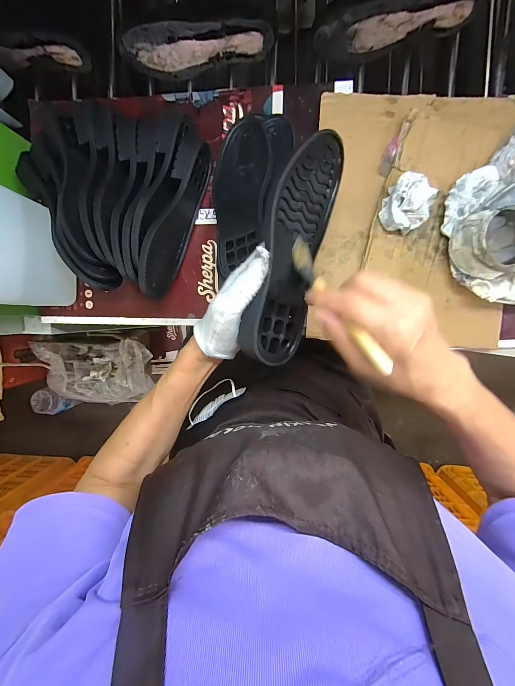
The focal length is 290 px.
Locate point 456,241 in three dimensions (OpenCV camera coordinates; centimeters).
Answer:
(24.1, -12.3, 34.7)

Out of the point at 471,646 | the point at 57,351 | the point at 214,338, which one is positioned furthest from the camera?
the point at 57,351

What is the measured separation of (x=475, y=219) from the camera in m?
0.327

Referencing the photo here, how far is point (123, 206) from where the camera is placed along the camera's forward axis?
1.151ft

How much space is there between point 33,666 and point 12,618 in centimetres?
5.5

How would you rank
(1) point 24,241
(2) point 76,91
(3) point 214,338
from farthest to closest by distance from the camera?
(2) point 76,91
(1) point 24,241
(3) point 214,338

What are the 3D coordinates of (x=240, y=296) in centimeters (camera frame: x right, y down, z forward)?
(-1.4, -4.0, 24.8)

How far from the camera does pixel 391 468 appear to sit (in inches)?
9.08

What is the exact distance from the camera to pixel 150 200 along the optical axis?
0.353 m

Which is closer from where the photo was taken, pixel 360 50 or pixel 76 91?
pixel 360 50

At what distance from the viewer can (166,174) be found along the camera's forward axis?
35.8 centimetres

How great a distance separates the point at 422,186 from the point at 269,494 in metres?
0.374

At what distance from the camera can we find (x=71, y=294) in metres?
0.429

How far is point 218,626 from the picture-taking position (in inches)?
5.88

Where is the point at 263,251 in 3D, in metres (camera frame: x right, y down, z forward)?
(0.005, -0.075, 0.234)

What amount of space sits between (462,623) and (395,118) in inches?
19.49

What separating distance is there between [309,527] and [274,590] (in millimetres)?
42

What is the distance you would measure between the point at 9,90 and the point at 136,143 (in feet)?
0.846

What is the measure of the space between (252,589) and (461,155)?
1.650 feet

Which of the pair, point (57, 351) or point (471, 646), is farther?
point (57, 351)

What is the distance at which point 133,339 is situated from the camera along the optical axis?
3.320ft

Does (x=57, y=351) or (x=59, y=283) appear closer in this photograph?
(x=59, y=283)

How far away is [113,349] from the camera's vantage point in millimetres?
1093
